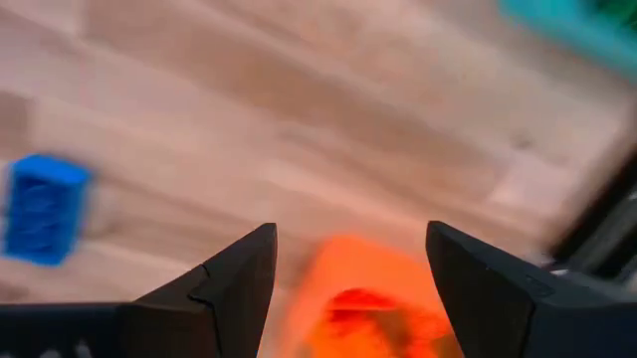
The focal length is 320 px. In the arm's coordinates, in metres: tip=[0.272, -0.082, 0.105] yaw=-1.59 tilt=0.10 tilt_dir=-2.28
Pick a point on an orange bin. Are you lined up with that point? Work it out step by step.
Orange bin: pixel (365, 313)
Going straight down, the gripper lands at: (328, 136)
Offset right in the image ~ 0.024 m
Offset up in the image ~ -0.118 m
Image right, in the arm's axes = (cos(yaw), sin(yaw)) = (cos(-1.59), sin(-1.59)) = (-0.019, -1.000)
Image up, in the arm's axes = (-sin(yaw), cos(yaw)) = (1.000, -0.019)
Move = offset right * image right + offset up * image up = 0.024 * (-0.019, -1.000) + (-0.118) * (1.000, -0.019) = (-0.118, -0.022) m
Target = tip + move = (0.272, -0.082) + (-0.118, -0.022) = (0.154, -0.104) m
Distance to move = sqrt((-0.118)**2 + (-0.022)**2) = 0.120 m
Lined up (within 0.02 m)? 0.120 >= 0.02, so no
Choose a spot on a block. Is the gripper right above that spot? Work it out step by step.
Block: pixel (50, 180)
Going straight down, the gripper lands at: (328, 136)
Offset right in the image ~ -0.165 m
Offset up in the image ~ -0.014 m
Image right, in the arm's axes = (cos(yaw), sin(yaw)) = (cos(-1.59), sin(-1.59)) = (-0.019, -1.000)
Image up, in the arm's axes = (-sin(yaw), cos(yaw)) = (1.000, -0.019)
Move = offset right * image right + offset up * image up = -0.165 * (-0.019, -1.000) + (-0.014) * (1.000, -0.019) = (-0.011, 0.165) m
Target = tip + move = (0.272, -0.082) + (-0.011, 0.165) = (0.261, 0.083) m
Distance to move = sqrt((-0.011)**2 + 0.165**2) = 0.165 m
Lined up (within 0.02 m)? 0.165 >= 0.02, so no
